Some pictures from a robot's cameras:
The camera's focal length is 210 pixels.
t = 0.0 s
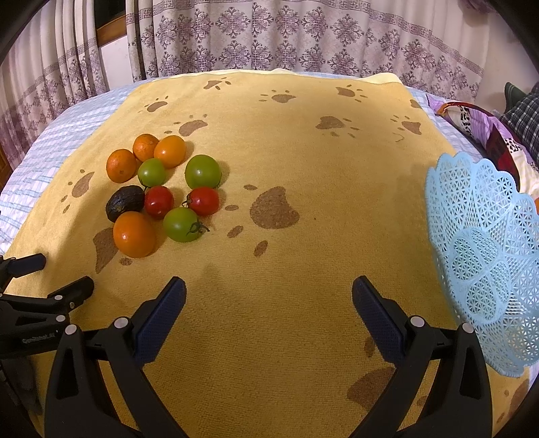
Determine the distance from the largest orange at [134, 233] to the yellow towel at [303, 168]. roughly 0.158 m
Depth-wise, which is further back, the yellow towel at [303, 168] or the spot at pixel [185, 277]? the yellow towel at [303, 168]
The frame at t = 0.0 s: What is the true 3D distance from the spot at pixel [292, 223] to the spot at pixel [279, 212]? roughly 0.014 m
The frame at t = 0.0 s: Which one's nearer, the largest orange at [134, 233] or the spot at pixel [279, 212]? the largest orange at [134, 233]
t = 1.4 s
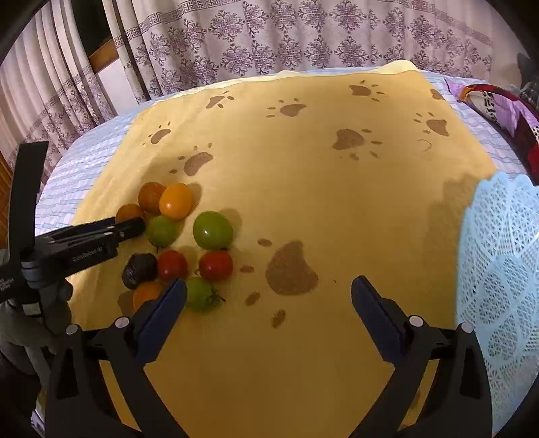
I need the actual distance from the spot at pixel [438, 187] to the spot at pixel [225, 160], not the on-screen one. roughly 0.241 m
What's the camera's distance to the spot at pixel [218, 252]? roughly 0.157 m
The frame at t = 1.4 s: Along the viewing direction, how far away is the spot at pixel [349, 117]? roughly 0.238 m
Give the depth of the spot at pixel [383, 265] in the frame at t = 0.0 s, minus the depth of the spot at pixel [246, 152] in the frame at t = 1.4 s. -0.109 m
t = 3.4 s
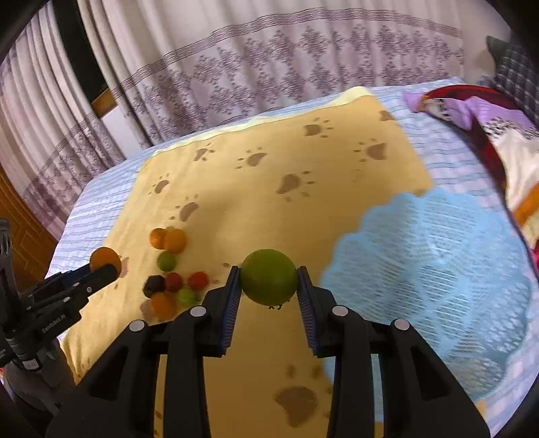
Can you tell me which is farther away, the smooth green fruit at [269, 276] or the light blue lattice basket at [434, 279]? the light blue lattice basket
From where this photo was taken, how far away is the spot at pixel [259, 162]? roughly 0.378 m
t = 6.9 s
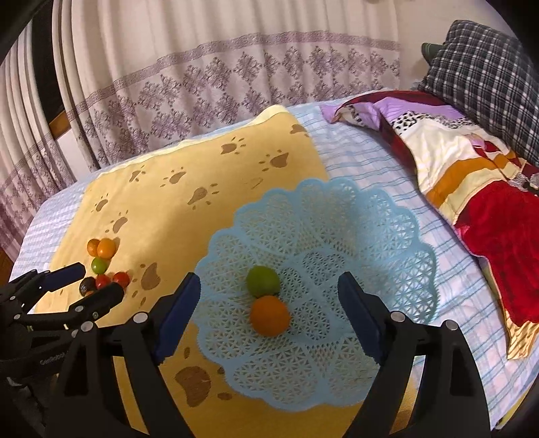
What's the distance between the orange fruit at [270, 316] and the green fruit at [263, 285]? roughly 0.034 m
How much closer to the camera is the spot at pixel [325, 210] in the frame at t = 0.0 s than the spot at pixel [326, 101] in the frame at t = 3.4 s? 0.296 m
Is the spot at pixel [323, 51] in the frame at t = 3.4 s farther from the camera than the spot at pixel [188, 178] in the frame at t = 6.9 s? yes
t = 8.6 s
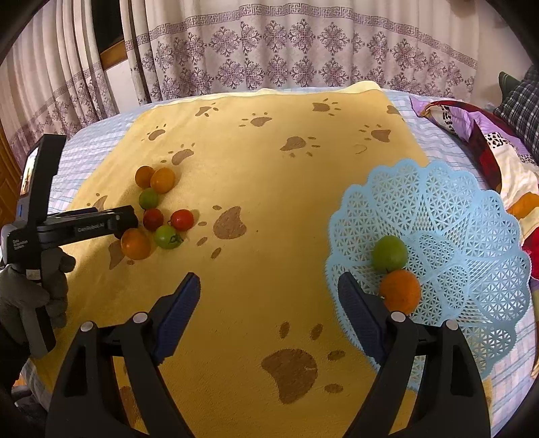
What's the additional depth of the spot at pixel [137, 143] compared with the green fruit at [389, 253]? roughly 0.229 m
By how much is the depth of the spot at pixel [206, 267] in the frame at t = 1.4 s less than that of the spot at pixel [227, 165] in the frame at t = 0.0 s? 0.051 m
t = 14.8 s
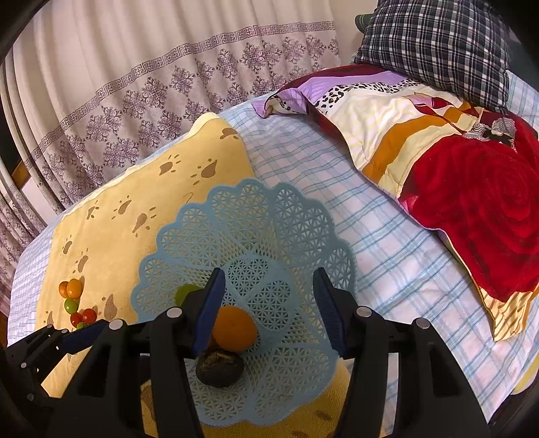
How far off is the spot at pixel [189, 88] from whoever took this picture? roughly 0.633 m
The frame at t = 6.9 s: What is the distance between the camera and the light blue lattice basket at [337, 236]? roughly 0.216 m
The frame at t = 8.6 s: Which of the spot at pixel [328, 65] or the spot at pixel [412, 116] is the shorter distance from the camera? the spot at pixel [412, 116]
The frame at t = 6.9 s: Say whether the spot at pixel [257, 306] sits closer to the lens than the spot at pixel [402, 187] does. yes
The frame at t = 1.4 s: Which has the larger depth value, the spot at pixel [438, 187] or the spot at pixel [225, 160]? the spot at pixel [225, 160]
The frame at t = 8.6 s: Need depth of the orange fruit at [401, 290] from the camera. roughly 0.126 m
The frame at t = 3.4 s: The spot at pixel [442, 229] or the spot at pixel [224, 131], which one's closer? the spot at pixel [442, 229]
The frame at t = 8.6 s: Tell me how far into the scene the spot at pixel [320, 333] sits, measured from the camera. roughly 0.140 m
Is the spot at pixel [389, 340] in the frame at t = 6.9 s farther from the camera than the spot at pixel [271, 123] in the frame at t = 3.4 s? no
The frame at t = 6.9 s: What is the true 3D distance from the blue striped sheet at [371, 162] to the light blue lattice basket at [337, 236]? roughly 0.197 m
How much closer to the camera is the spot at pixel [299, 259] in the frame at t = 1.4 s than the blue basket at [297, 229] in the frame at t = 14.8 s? 0.023 m
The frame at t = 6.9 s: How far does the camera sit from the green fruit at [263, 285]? roughly 0.188 m
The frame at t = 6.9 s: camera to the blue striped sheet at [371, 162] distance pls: roughly 0.327 m
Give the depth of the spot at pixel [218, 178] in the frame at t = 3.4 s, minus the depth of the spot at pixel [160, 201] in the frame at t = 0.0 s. 0.233 m
